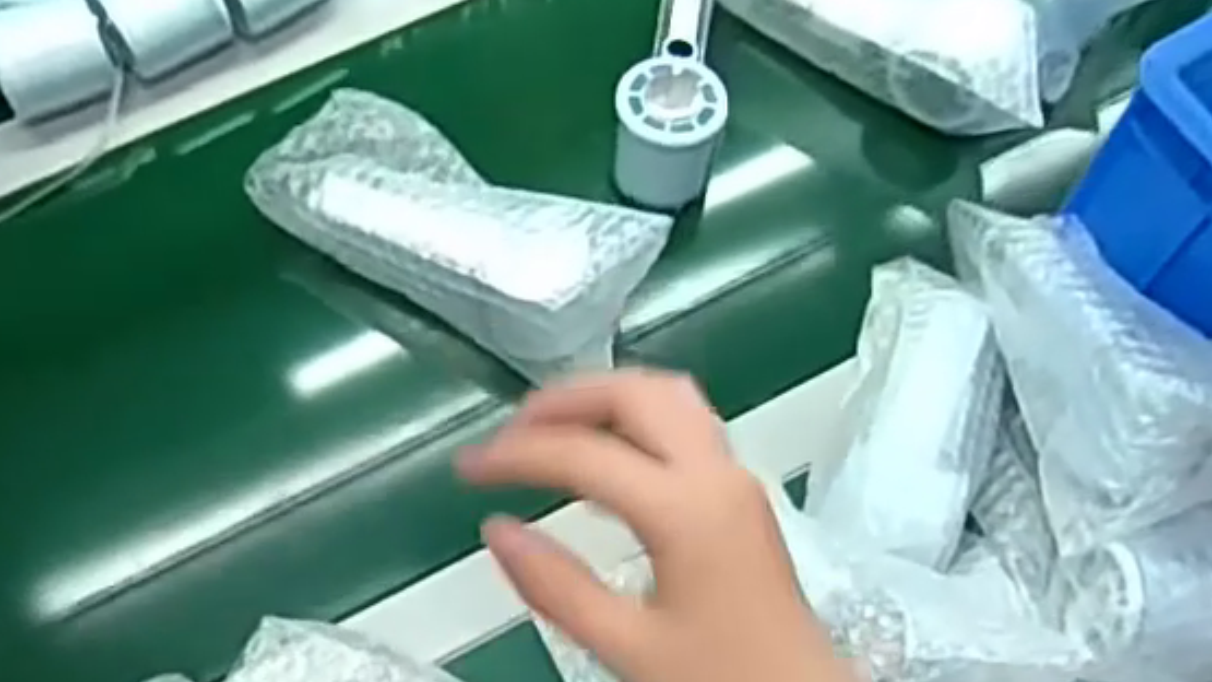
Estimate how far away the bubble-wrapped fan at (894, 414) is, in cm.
61.0
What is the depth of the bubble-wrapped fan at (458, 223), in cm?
64.1
